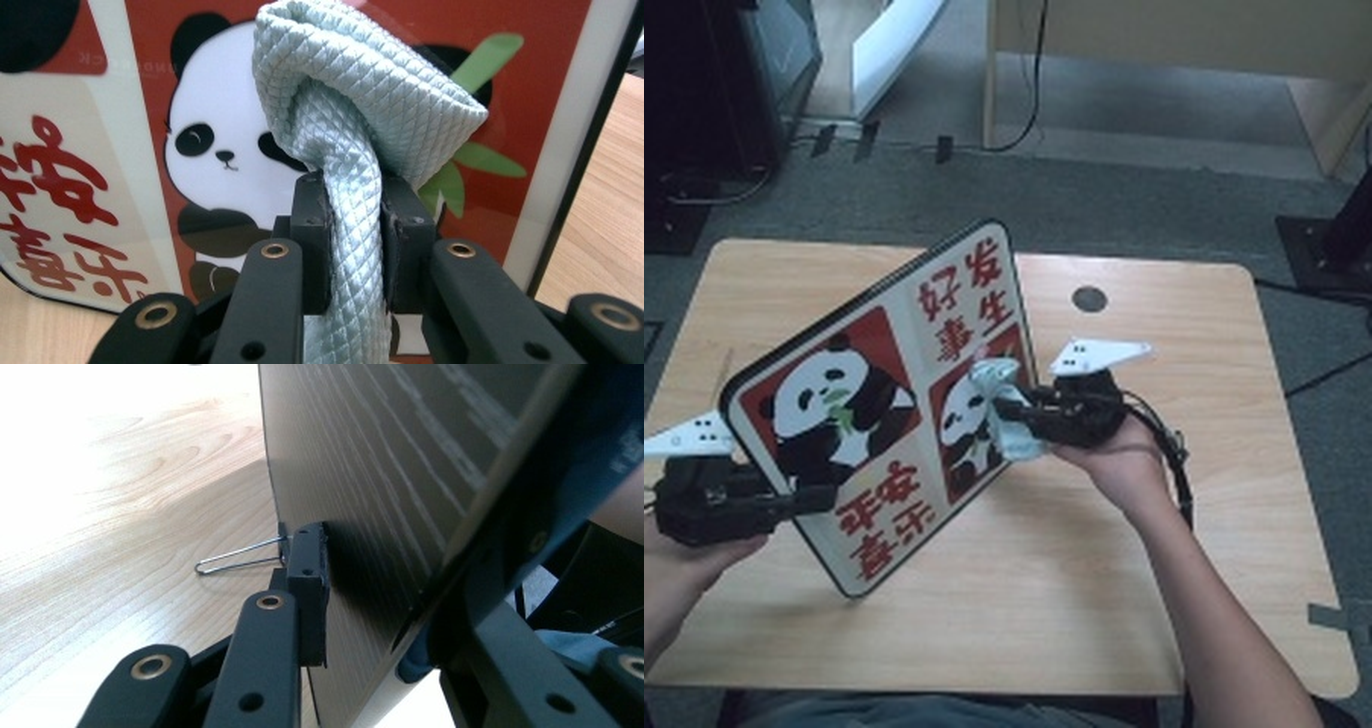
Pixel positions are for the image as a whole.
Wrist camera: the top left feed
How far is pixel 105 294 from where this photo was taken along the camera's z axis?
7.87 inches

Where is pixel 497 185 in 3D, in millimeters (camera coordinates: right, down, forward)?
(64, 2, 119)

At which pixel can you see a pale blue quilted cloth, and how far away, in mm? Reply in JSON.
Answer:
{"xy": [357, 129], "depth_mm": 85}

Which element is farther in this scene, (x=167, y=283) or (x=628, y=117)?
(x=628, y=117)

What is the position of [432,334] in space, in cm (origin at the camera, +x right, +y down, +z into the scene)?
(2.4, 3.3, 7.0)

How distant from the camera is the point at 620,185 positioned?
0.738 feet

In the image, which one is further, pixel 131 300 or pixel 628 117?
pixel 628 117

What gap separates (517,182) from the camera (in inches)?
4.61

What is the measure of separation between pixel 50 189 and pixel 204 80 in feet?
0.36

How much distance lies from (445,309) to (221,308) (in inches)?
1.79

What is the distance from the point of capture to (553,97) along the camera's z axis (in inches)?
3.97

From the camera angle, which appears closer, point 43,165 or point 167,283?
point 43,165

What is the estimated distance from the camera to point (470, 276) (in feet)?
0.20

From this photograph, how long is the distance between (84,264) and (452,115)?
0.21 m

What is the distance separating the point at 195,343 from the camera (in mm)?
58

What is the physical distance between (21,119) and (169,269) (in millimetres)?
93

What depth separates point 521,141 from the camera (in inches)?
4.31

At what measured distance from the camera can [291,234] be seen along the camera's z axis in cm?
7.4
